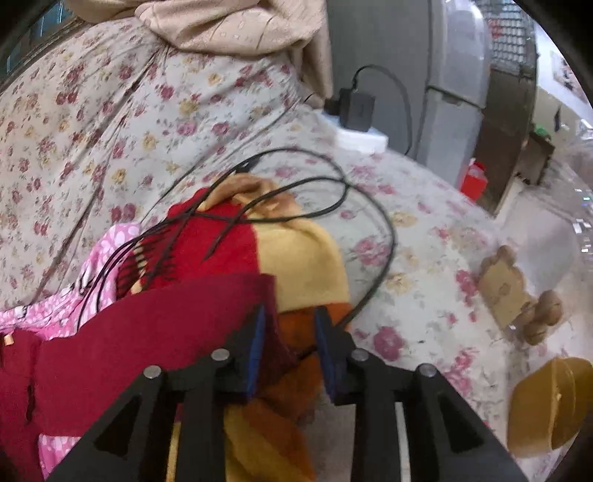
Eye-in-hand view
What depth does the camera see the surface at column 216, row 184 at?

The camera is 230 millimetres from the surface at column 216, row 184.

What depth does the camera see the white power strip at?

The white power strip sits about 288 millimetres away.

